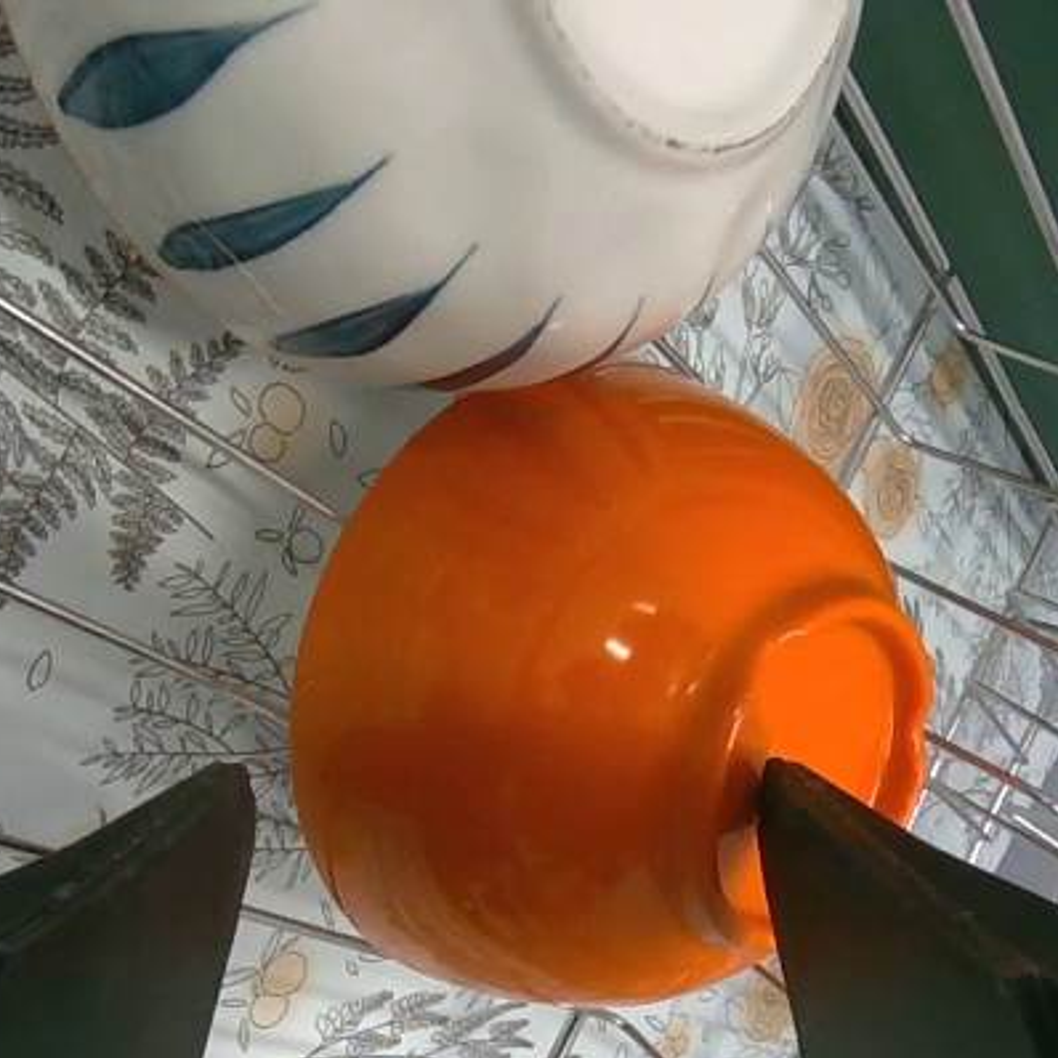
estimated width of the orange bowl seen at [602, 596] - 9.7 cm
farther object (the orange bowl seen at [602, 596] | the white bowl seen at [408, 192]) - the orange bowl
